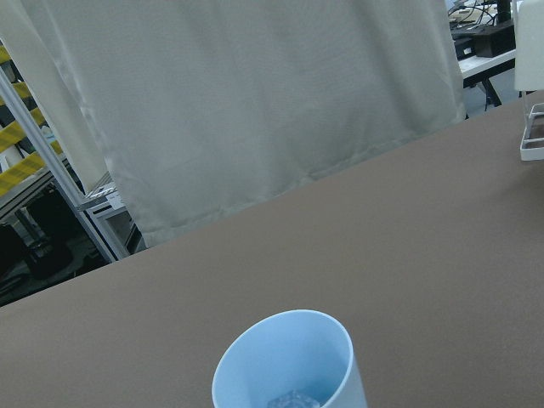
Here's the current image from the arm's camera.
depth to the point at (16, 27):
1144 millimetres
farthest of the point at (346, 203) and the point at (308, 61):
the point at (308, 61)
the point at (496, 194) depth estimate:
403 millimetres
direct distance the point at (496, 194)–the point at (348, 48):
806 millimetres
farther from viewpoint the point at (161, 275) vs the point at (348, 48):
the point at (348, 48)
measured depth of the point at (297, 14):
1052 millimetres
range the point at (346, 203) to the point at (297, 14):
746 millimetres
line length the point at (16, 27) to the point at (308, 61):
854 millimetres
